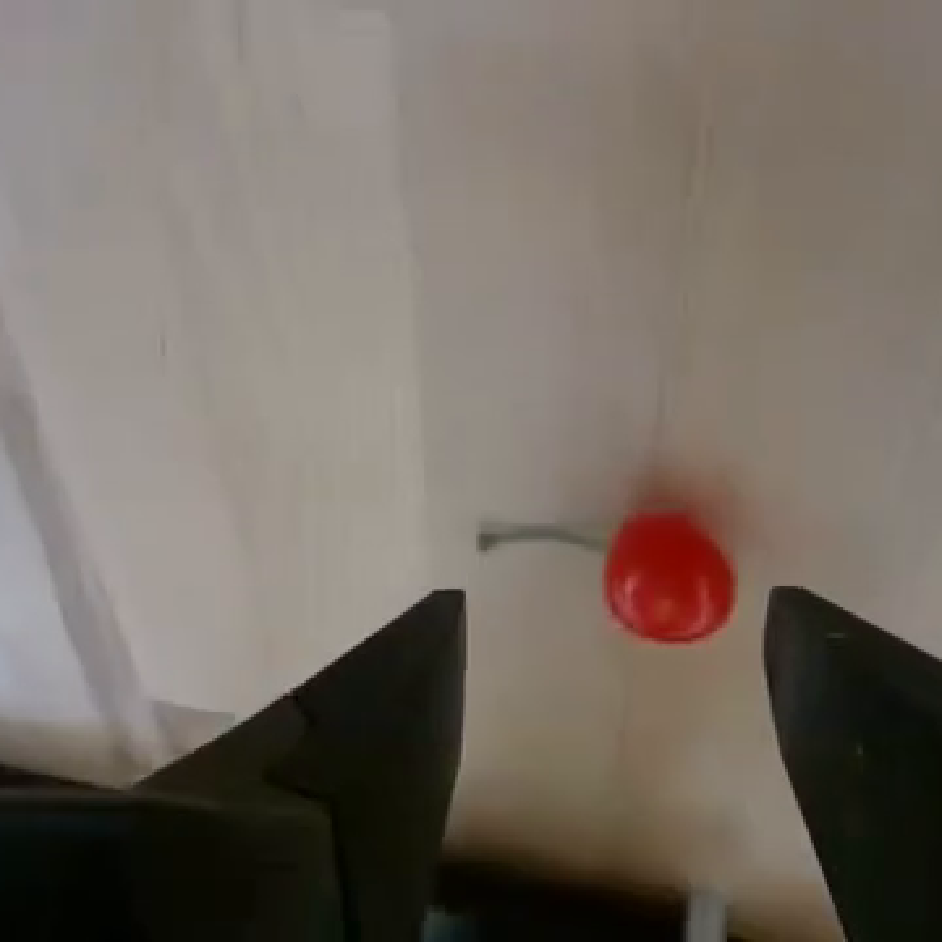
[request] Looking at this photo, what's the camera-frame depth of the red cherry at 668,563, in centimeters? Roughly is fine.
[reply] roughly 15 centimeters
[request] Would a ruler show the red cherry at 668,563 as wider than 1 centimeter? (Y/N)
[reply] Y
